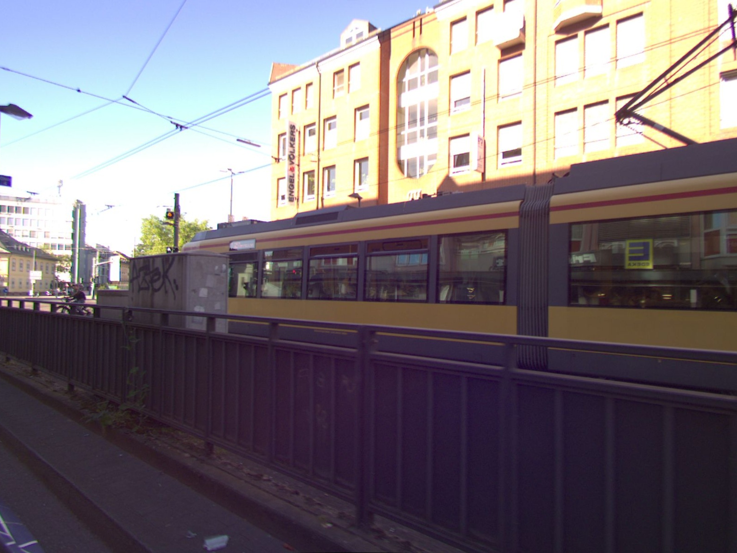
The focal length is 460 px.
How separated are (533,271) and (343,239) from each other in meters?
4.20

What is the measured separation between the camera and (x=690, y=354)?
6021mm

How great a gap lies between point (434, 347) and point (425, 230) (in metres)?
2.15

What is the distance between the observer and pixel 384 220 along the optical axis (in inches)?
374

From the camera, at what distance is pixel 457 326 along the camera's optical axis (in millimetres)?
8201

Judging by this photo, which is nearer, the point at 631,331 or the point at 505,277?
the point at 631,331

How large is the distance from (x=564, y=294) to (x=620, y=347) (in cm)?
105

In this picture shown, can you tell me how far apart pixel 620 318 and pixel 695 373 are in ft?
3.47

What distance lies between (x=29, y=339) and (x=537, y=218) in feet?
24.5

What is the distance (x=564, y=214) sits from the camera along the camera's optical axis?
7159 millimetres

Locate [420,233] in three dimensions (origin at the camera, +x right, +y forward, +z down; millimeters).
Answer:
(995, 8858, -805)

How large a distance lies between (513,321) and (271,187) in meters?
29.6

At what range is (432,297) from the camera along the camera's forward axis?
28.1 feet

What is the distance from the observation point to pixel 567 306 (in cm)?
708

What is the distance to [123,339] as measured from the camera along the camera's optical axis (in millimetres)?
13938

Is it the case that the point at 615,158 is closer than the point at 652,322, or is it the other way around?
the point at 652,322

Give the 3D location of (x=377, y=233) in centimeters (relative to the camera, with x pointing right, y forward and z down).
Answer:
(18, 953, -86)

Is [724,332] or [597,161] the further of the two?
[597,161]

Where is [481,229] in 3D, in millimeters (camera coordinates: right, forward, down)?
(1963, 8064, -801)

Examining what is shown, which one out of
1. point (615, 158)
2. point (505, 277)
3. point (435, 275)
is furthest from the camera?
point (435, 275)

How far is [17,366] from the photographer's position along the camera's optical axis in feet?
21.9

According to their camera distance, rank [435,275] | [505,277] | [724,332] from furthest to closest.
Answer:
[435,275] → [505,277] → [724,332]

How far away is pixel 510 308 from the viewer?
7.59m
